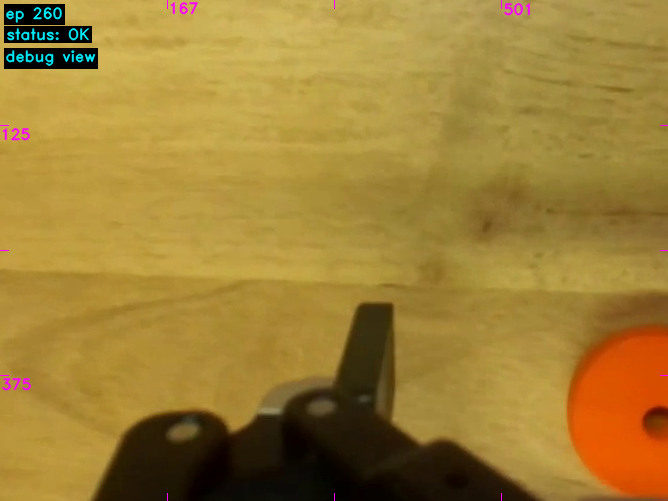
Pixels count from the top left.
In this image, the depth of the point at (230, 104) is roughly 18 centimetres.
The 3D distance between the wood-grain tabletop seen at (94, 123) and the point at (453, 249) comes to 9 centimetres.
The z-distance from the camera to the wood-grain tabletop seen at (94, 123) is 19 centimetres.
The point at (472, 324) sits 17 centimetres from the camera.
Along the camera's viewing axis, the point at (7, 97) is 20 centimetres out.
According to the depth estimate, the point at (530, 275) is 16 centimetres from the camera.
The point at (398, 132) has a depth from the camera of 17 centimetres.
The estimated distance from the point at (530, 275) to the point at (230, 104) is 8 centimetres.
